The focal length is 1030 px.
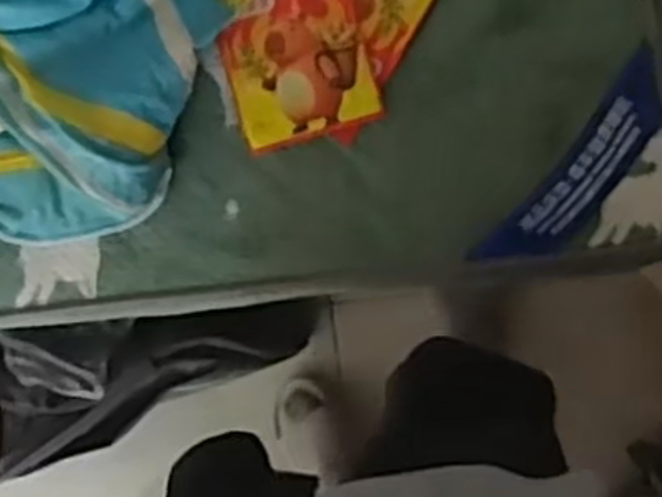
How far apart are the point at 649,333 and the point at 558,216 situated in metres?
0.532

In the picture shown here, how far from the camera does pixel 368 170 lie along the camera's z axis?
1.011 meters

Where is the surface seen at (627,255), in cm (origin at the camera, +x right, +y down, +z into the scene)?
(29.5, 0.7, 99.5)

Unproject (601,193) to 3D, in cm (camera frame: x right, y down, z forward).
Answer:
(26.6, -5.4, 98.8)

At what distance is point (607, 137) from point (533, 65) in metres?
0.101

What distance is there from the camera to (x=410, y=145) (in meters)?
1.002

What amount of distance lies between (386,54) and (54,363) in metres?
0.599

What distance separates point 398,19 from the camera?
99.7cm

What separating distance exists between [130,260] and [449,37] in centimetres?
38.4

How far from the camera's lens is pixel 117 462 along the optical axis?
1.986 m

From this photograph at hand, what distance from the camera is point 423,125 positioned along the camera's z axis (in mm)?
995

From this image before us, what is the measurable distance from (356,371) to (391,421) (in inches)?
17.78

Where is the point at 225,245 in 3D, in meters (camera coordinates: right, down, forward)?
(-0.101, -0.004, 1.042)

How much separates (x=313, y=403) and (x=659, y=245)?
648 millimetres

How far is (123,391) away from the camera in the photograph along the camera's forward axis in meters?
1.309

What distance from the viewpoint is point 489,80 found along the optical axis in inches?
38.61

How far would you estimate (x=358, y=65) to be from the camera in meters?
0.994

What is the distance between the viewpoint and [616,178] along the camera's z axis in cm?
98.4
